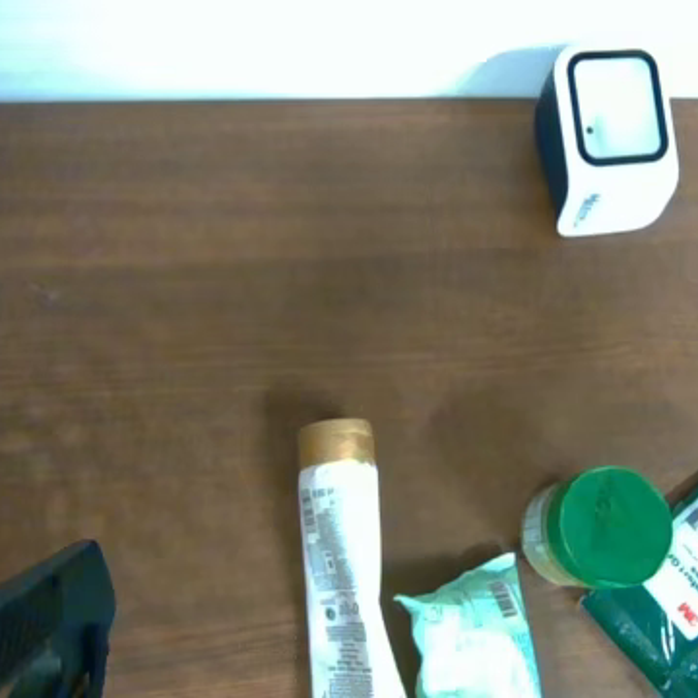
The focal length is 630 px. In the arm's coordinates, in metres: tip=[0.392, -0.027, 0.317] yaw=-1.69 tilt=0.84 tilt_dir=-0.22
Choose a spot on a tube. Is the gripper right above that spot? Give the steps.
Tube: pixel (340, 520)
Spot straight below the gripper: (365, 594)
Offset right in the image ≈ -0.017 m
Offset up in the image ≈ 0.040 m
Image right, in the arm's axes = (cos(yaw), sin(yaw)) = (cos(-1.69), sin(-1.69)) = (-0.119, -0.993)
Image up, in the arm's axes = (-sin(yaw), cos(yaw)) = (0.993, -0.119)
Move = offset right × image right + offset up × image up = -0.017 × (-0.119, -0.993) + 0.040 × (0.993, -0.119) = (0.042, 0.012) m
Goal = tip + move = (0.392, -0.027) + (0.042, 0.012) = (0.434, -0.015) m
Distance to move = √(0.042² + 0.012²) = 0.044 m
Lined up (within 0.02 m)? 0.044 ≥ 0.02, so no
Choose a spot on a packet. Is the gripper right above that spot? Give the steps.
Packet: pixel (470, 619)
Spot straight below the gripper: (365, 594)
Offset right in the image ≈ 0.062 m
Offset up in the image ≈ -0.013 m
Image right, in the arm's axes = (cos(yaw), sin(yaw)) = (cos(-1.69), sin(-1.69)) = (-0.119, -0.993)
Image up, in the arm's axes = (-sin(yaw), cos(yaw)) = (0.993, -0.119)
Move = offset right × image right + offset up × image up = 0.062 × (-0.119, -0.993) + (-0.013) × (0.993, -0.119) = (-0.020, -0.060) m
Goal = tip + move = (0.392, -0.027) + (-0.020, -0.060) = (0.372, -0.087) m
Distance to move = √((-0.020)² + (-0.060)²) = 0.063 m
Lined up (within 0.02 m)? 0.063 ≥ 0.02, so no
